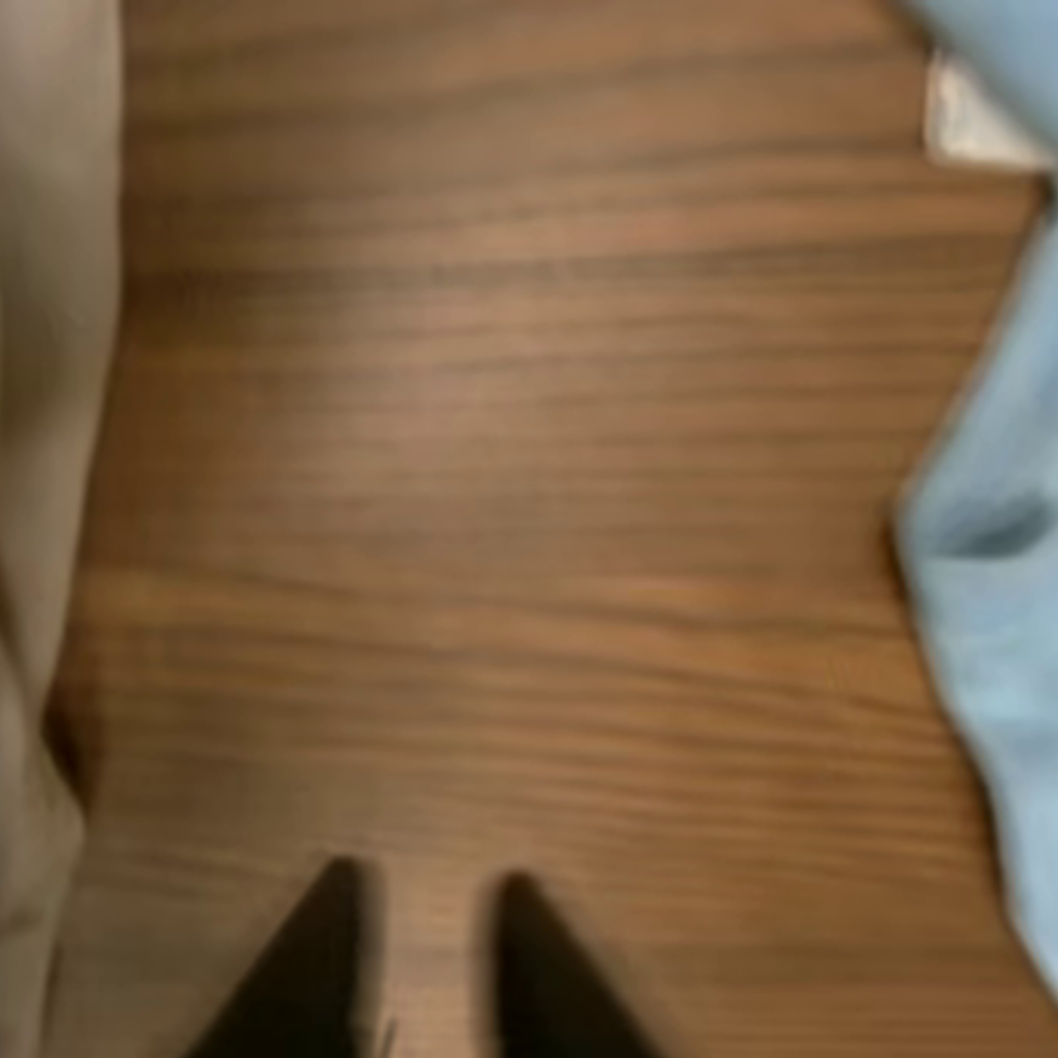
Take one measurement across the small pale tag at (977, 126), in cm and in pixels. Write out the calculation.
Real span ~ 1.6 cm
Endpoints: (940, 162), (1000, 105)
Span in the image = sqrt((1000 - 940)**2 + (162 - 105)**2) = 83 px
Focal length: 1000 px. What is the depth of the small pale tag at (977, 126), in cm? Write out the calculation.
Depth = focal length * real span / span in the image = 1000 * 1.6 / 83 = 19.3 cm
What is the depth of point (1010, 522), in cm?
20.5
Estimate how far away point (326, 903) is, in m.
0.081
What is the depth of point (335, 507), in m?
0.183
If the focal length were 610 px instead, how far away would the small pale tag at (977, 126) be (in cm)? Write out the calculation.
Depth = focal length * real span / span in the image = 610 * 1.6 / 83 = 11.8 cm
